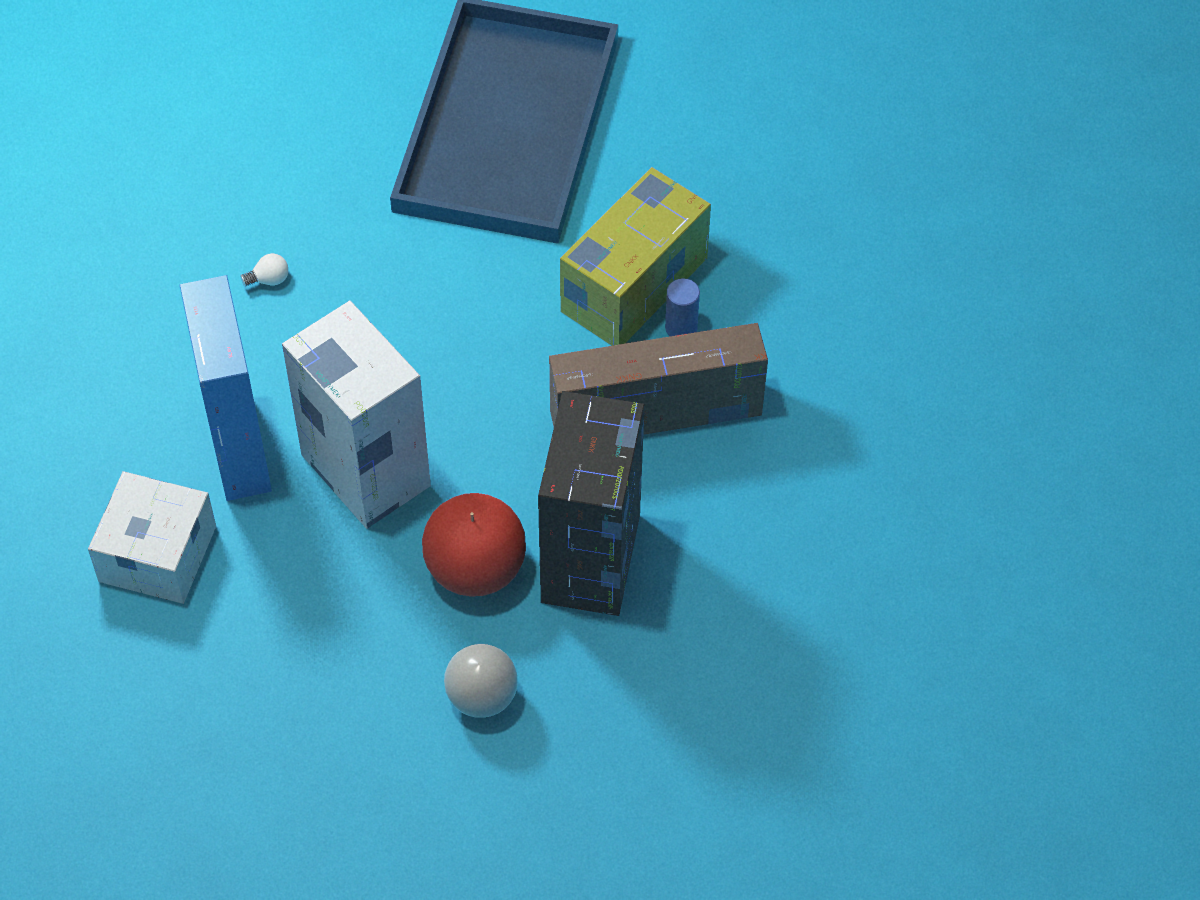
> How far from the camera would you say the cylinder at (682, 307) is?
About 2.1 metres from the camera.
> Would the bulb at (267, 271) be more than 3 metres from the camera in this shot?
no
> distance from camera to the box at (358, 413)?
That's 1.9 metres.
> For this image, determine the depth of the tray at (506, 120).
Estimated at 2.3 metres.
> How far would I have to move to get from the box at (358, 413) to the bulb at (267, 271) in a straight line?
I get 0.3 metres.
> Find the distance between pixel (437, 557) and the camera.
The depth is 2.0 metres.
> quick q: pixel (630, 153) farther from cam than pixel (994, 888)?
yes
